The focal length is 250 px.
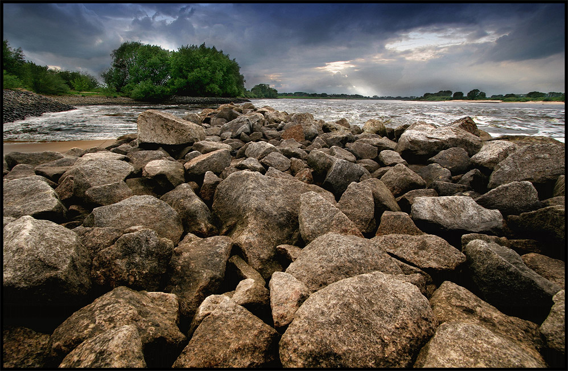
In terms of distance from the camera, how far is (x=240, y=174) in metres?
3.09

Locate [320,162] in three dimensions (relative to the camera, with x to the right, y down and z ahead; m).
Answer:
(0.61, -0.38, 4.15)

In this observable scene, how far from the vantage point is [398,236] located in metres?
2.30

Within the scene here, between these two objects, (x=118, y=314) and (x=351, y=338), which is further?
(x=118, y=314)

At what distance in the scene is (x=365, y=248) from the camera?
1949 millimetres

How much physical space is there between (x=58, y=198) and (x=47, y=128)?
13108mm

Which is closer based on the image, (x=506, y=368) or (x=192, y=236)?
(x=506, y=368)

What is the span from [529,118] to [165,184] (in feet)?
63.7

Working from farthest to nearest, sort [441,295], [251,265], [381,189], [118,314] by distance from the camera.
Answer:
[381,189], [251,265], [441,295], [118,314]

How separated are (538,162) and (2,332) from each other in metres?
5.53

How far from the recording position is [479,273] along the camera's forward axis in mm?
1843

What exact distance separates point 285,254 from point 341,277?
0.64 metres

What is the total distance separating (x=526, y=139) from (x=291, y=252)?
6.94 m

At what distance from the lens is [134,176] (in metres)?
3.68

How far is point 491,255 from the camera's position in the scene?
181cm

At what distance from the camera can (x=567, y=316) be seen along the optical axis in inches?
54.2

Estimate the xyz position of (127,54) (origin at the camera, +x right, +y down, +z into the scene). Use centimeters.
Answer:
(-3183, -2663, 5059)

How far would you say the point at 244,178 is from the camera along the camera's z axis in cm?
300

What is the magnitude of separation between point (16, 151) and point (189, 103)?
109ft

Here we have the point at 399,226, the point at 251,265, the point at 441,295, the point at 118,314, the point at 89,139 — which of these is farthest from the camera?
the point at 89,139

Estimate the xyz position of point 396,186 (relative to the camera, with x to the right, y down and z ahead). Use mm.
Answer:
(1673, 21, 3709)

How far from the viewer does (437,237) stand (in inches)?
85.5

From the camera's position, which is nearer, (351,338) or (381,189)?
(351,338)
